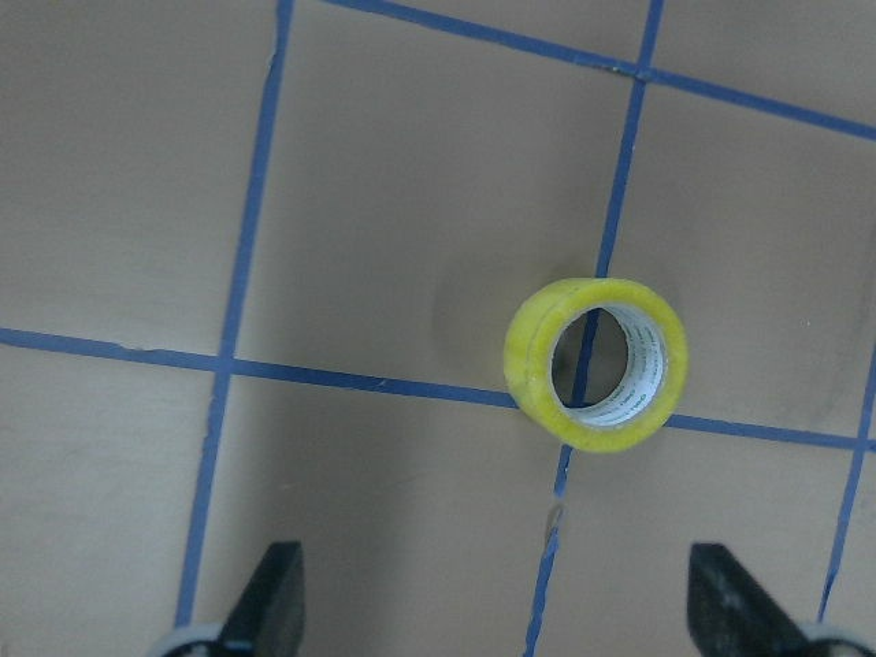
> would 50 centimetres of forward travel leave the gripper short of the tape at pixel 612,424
no
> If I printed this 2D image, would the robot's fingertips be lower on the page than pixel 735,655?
no
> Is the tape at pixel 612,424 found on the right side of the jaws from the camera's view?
yes
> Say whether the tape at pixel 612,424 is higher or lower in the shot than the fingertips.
higher
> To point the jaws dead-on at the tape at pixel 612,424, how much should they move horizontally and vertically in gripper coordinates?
right by 9.7 centimetres, down by 3.2 centimetres
